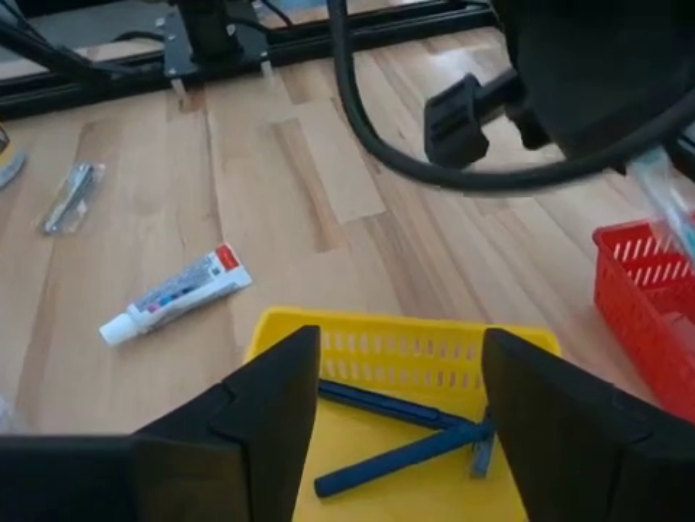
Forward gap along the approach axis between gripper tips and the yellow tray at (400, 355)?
0.128 meters
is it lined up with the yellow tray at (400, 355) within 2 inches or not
no
